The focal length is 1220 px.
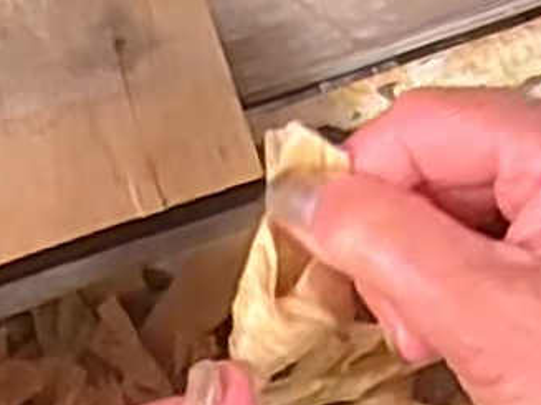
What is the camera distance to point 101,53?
13.03 inches

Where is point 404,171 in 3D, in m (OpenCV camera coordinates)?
(0.028, -0.007, 0.261)

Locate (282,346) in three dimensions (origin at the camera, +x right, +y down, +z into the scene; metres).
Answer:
(0.002, 0.030, 0.259)

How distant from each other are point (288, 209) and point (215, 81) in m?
0.078

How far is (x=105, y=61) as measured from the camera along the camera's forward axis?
33.0 centimetres

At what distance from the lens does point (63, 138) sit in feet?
1.055

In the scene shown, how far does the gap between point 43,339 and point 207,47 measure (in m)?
0.185

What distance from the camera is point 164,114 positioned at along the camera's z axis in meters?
0.326

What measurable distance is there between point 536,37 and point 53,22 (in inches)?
5.60

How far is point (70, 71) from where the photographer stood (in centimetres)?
32.8

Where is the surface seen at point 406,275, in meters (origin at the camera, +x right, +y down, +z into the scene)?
(0.026, 0.014, 0.242)

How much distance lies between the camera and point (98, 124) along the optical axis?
324 millimetres

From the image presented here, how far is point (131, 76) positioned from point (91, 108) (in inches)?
0.55

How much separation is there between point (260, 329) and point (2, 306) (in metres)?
0.117

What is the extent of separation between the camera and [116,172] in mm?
319

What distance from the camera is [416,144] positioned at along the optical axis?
257mm

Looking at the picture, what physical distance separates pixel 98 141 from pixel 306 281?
8.5cm

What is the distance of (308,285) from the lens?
0.265 meters
